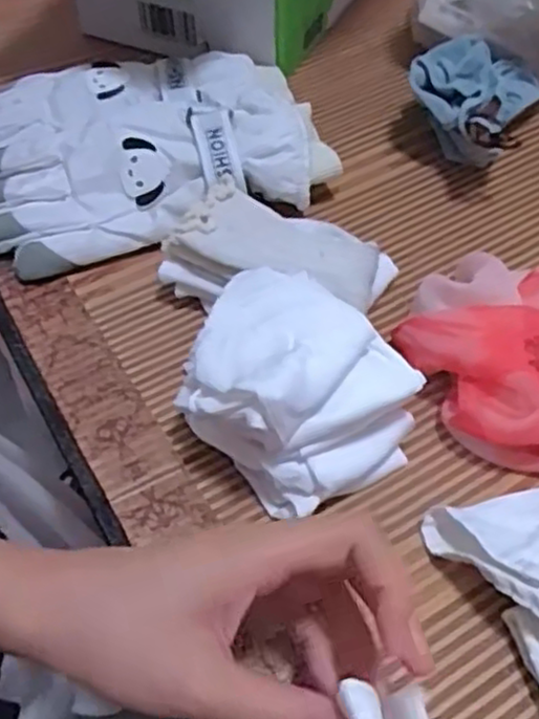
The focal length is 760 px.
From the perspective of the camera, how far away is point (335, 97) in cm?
61.0

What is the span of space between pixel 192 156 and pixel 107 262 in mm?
91

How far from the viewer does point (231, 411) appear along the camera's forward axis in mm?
353

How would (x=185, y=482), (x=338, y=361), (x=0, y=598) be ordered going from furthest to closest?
(x=185, y=482) > (x=338, y=361) > (x=0, y=598)

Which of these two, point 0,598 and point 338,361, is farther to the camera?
point 338,361

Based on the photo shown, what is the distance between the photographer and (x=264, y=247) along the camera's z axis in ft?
1.51

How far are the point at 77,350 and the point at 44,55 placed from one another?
365mm

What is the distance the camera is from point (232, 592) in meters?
0.27

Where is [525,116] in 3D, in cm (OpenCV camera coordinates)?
(20.2, -19.4, 59.5)

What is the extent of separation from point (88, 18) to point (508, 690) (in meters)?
0.61

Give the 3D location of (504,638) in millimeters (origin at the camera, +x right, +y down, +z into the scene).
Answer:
(106, 125, 358)

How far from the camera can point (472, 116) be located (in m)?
0.52

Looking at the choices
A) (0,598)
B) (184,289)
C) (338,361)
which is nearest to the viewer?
(0,598)

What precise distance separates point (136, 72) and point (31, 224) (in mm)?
169

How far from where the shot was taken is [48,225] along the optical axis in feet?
1.62

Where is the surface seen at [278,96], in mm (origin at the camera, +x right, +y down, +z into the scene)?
(6, -185, 517)

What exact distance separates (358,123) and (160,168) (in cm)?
18.6

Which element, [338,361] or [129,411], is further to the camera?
[129,411]

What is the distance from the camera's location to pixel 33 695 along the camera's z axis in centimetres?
60.1

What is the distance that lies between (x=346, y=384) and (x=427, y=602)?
0.11 meters

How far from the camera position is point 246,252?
458mm

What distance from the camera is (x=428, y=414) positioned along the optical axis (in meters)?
0.44
